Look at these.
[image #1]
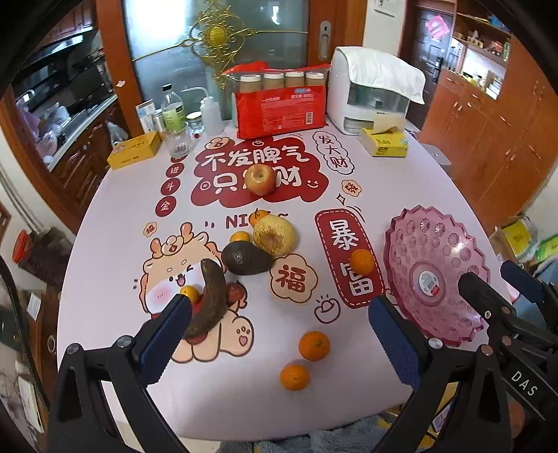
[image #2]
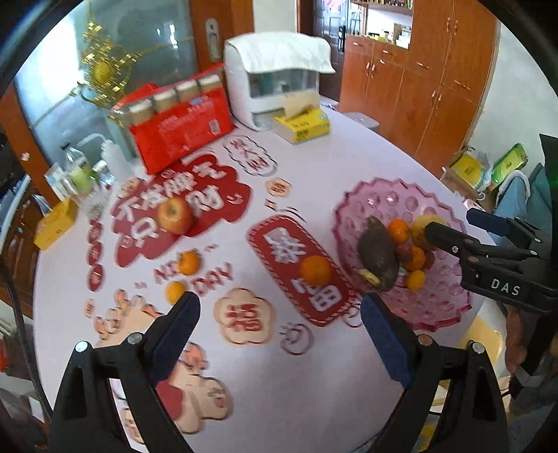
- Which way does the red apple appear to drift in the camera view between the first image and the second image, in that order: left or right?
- Left
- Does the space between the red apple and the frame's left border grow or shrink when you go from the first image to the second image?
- Shrink
